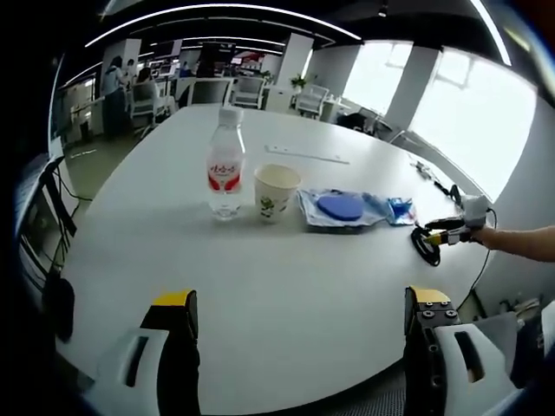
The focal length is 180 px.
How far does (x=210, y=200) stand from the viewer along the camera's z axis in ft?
0.87

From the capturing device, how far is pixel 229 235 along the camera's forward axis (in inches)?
10.66

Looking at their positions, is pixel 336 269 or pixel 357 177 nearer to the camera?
pixel 336 269

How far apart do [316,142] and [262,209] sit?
521 mm

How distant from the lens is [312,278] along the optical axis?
254 millimetres

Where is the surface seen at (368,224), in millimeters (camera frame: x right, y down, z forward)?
(151, 22, 362)

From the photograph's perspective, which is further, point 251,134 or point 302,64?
point 302,64

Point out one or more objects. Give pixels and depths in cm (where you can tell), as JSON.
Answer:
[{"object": "blue wipes pack", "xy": [394, 208], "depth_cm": 42.4}, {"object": "blue disc", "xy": [339, 206], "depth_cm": 38.1}, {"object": "paper cup", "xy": [276, 191], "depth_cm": 26.4}, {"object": "water bottle", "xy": [225, 165]}, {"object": "black cable coil", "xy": [427, 245]}]

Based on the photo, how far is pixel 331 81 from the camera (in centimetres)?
404.9

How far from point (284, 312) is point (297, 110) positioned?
10.952 feet

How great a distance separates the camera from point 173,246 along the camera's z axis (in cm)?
22.4

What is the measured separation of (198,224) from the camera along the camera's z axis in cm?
26.8

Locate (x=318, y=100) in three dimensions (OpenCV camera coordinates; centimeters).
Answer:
(42.0, -204.6, 287.2)

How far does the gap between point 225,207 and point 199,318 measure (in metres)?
0.17

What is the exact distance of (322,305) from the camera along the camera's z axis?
0.737 feet

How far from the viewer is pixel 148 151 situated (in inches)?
15.15

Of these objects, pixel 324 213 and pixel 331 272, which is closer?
pixel 331 272

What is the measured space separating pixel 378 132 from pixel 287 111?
1587mm
